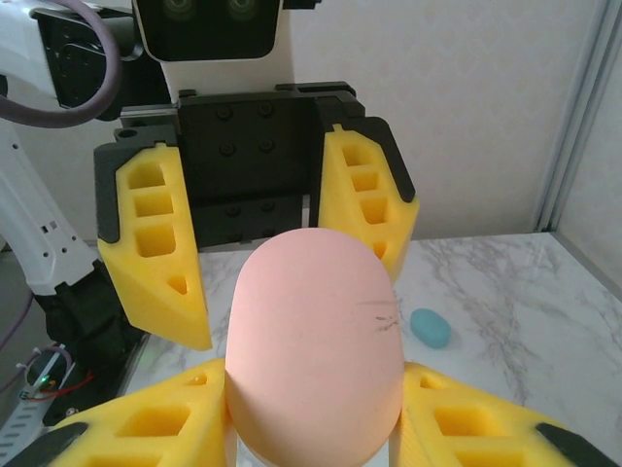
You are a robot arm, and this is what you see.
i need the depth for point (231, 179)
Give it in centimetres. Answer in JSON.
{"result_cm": 16.4}
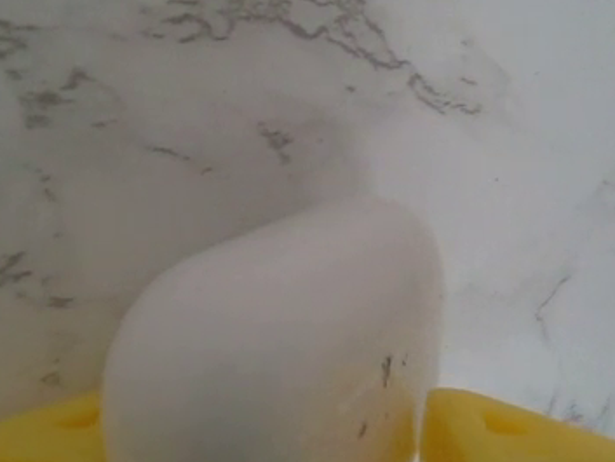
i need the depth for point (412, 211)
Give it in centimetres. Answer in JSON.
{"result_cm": 12.0}
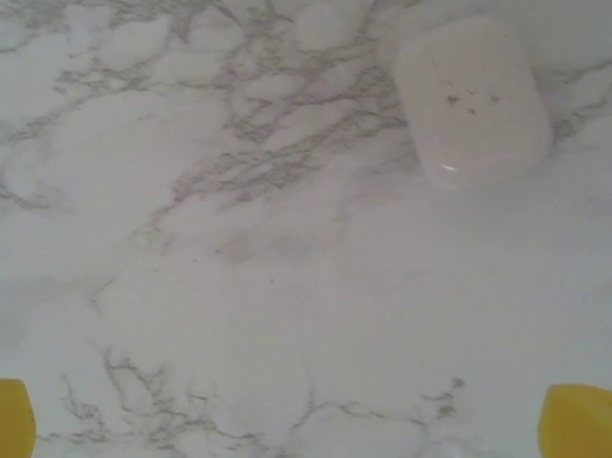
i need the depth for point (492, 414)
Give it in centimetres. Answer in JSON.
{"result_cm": 19.3}
